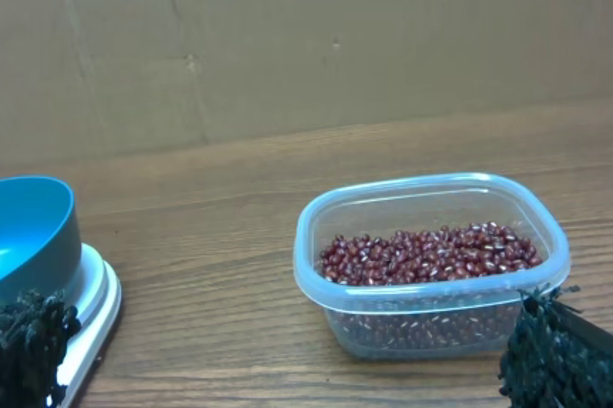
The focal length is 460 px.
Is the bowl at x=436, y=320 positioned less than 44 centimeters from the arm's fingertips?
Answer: yes
